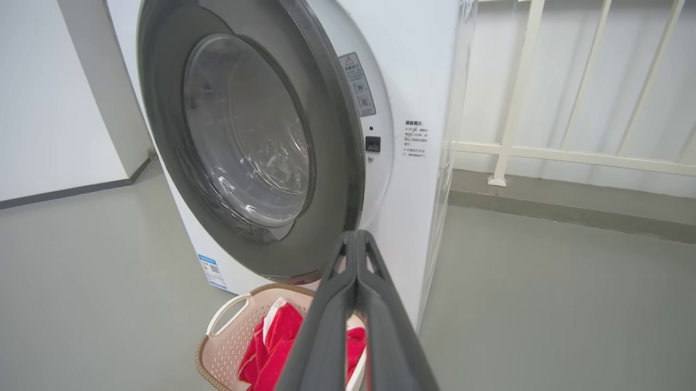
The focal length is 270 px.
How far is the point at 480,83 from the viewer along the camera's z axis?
117.4cm

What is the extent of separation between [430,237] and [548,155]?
3.430ft

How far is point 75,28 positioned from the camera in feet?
4.54

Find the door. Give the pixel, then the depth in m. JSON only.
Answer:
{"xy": [244, 140], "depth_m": 0.557}

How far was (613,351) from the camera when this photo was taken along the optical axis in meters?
0.60

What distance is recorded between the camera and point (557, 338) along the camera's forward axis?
64.0 cm

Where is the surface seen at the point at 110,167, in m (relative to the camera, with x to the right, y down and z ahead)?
(-1.512, -0.323, 1.666)

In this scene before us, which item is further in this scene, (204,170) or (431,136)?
(204,170)

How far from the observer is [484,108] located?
1.21 m

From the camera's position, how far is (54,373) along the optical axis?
2.002 ft

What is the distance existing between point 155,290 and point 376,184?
83.5cm

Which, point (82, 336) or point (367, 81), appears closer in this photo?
point (367, 81)

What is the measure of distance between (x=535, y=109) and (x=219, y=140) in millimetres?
1269

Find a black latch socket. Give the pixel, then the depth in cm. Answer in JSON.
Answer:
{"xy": [372, 143], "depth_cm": 40.8}

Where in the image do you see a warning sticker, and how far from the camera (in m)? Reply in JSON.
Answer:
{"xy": [359, 84], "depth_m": 0.374}

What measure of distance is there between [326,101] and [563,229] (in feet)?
3.76

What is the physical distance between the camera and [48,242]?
114.5 cm

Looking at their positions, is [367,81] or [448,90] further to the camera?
[367,81]

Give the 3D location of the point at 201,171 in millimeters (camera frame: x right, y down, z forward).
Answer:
(-304, -96, 555)

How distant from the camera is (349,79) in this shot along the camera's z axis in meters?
0.38
